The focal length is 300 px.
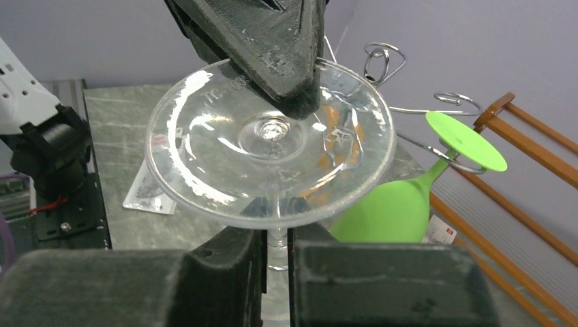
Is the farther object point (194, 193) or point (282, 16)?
point (282, 16)

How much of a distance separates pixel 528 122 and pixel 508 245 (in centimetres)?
18.8

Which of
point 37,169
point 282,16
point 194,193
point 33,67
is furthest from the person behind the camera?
point 33,67

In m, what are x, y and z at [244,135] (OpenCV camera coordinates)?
(-0.016, -0.008, 0.093)

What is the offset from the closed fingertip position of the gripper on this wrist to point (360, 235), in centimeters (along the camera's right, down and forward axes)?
(6.9, 5.1, 13.4)

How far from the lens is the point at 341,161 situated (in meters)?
0.085

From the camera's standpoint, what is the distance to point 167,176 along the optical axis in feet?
0.265

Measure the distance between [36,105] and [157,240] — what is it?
0.243 m

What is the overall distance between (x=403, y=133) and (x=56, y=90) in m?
0.826

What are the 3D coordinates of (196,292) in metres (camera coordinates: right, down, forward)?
(-0.014, 0.019, 0.042)

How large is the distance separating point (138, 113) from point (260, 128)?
25.32 inches

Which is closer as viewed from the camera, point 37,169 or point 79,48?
point 37,169

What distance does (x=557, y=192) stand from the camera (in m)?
0.549

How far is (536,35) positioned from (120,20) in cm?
80.7

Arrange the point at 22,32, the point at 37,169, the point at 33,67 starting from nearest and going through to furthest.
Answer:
the point at 37,169 → the point at 22,32 → the point at 33,67

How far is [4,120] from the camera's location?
34.1 centimetres

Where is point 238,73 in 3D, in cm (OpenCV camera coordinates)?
(-2.0, -3.1, 10.3)

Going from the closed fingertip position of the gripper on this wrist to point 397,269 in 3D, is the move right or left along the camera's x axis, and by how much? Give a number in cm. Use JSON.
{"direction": "right", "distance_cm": 1.7}

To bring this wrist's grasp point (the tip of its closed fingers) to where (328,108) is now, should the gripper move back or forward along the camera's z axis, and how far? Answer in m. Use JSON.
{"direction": "back", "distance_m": 0.055}

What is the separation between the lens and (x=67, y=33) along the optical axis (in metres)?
0.579

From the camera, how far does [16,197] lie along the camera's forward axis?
0.448 m

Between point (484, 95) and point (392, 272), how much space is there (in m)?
0.728

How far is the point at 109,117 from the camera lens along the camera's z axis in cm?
61.0

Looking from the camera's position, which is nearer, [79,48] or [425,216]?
[425,216]

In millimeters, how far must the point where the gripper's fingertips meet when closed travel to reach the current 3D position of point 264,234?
53

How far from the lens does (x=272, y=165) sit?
87 millimetres

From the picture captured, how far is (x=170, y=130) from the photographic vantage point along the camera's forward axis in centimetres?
9.0
